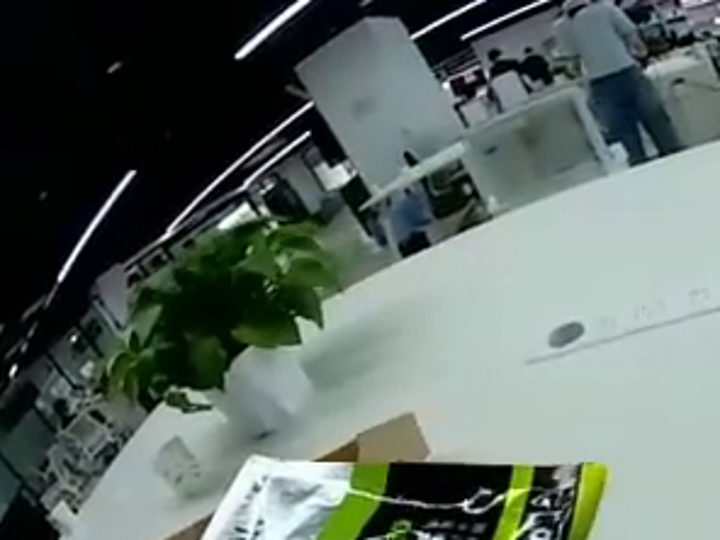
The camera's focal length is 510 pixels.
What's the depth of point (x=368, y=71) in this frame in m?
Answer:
about 5.48 m
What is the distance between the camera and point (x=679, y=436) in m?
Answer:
about 0.28 m
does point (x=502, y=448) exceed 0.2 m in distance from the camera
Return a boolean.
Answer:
true
